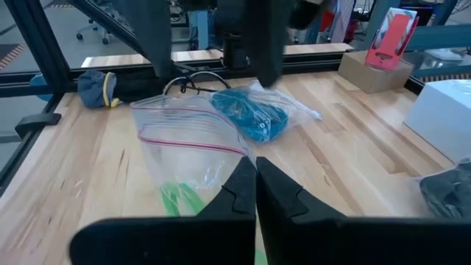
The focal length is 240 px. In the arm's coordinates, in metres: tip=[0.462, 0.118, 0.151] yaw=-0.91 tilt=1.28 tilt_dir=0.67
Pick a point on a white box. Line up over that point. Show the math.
White box: at (438, 116)
Going straight down, the gripper lands: below the picture
Gap right in the picture ≈ 0.302 m
Gap up in the picture ≈ 0.232 m
Picture right, in the arm's axes = (cos(yaw), sin(yaw)) = (cos(-0.91), sin(-0.91)) = (0.614, -0.790)
Picture up, in the arm's axes = (-sin(yaw), cos(yaw)) = (0.790, 0.614)
Move = gap right × picture right + gap up × picture up = 0.302 × (0.614, -0.790) + 0.232 × (0.790, 0.614) = (0.369, -0.096) m
Target = tip + move = (0.462, 0.118) + (0.369, -0.096) = (0.831, 0.022) m
Length of the move = √(0.369² + (-0.096)²) = 0.381 m
Lined up before the move (within 0.02 m)? 0.381 ≥ 0.02, so no
